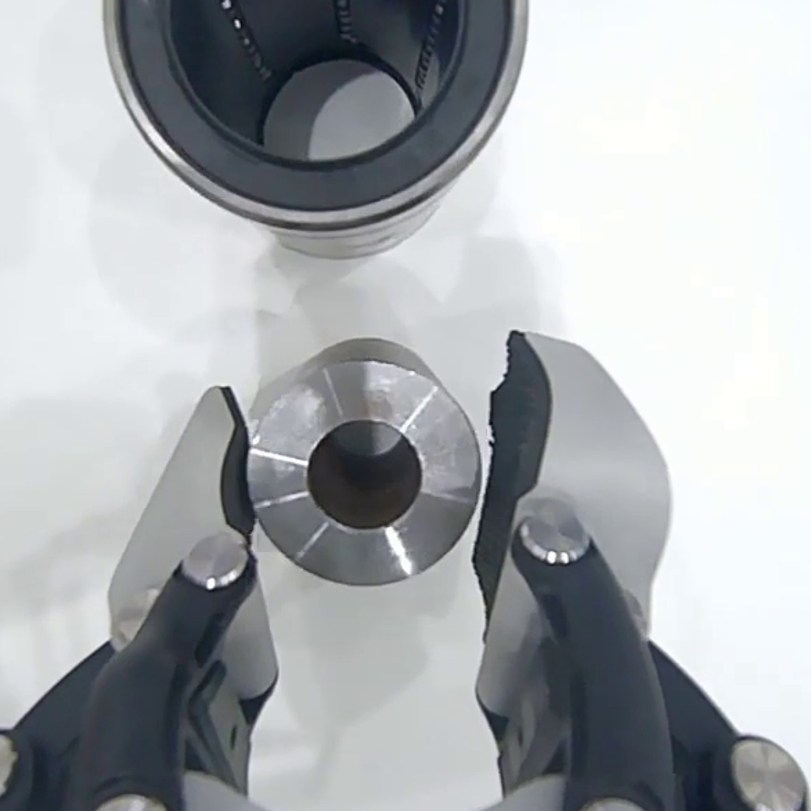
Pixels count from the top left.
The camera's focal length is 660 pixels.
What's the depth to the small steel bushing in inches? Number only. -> 4
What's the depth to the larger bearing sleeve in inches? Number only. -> 5
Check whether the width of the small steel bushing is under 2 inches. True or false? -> True
